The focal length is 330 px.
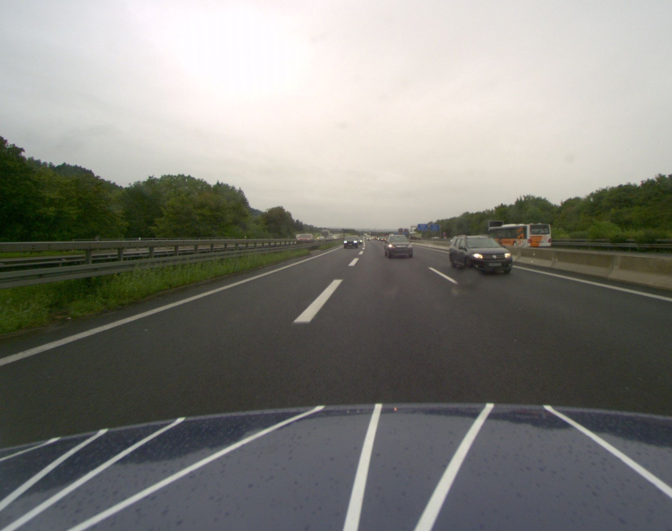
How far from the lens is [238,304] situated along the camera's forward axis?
8.98 meters

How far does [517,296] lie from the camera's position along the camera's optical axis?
8.29m

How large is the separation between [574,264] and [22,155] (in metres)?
39.0

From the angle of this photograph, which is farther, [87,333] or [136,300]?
[136,300]

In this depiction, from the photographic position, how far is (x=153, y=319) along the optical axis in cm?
789

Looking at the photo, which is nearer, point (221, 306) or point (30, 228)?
point (221, 306)

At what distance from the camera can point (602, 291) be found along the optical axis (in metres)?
8.27

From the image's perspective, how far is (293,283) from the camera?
12.6 metres

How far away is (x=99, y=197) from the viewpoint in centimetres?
3514

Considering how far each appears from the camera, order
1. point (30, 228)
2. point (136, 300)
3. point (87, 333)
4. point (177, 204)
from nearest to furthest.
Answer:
point (87, 333)
point (136, 300)
point (30, 228)
point (177, 204)

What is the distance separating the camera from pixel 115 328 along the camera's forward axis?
7302mm

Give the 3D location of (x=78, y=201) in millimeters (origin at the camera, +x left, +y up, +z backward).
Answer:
(23852, 6268, -34274)

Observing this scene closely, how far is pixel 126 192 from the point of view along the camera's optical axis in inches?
3374

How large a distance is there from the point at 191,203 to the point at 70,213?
25.4 meters

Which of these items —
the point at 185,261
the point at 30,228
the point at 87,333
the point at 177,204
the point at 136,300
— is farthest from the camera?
the point at 177,204

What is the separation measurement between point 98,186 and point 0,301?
31.8 meters

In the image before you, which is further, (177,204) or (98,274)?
(177,204)

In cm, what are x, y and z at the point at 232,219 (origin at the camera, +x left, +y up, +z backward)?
(1838, 867, -6331)

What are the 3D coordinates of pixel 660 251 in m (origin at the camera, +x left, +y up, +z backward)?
(-27.21, 1.10, -24.18)

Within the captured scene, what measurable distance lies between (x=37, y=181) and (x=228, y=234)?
29530 mm

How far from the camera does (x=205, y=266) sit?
45.9 feet

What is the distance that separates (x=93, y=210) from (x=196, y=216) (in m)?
18.9

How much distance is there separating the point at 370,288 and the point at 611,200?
77.1 metres
